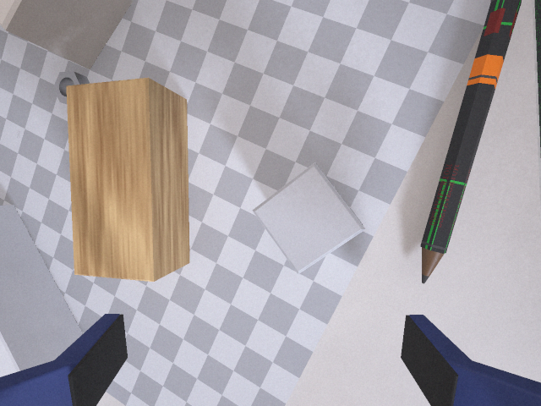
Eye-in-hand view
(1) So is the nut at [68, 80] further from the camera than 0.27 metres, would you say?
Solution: No
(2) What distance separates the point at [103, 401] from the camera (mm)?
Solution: 172 millimetres
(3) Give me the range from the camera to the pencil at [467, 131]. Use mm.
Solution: 109 millimetres
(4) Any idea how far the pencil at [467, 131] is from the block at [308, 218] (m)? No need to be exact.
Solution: 0.07 metres
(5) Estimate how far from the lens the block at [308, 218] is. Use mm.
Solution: 104 millimetres
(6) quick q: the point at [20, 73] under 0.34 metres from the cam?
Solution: Yes
